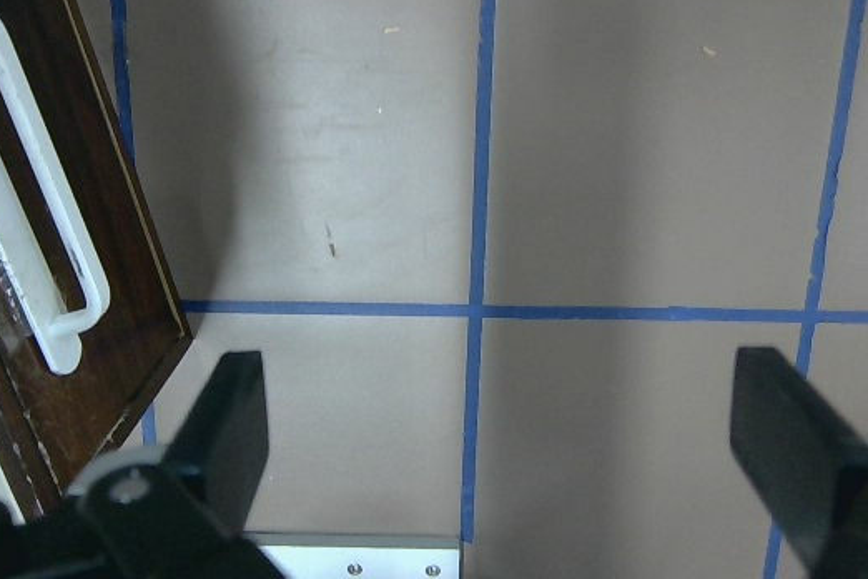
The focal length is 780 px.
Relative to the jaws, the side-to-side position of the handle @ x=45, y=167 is 19.7cm left.
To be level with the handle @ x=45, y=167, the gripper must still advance 19.5cm.
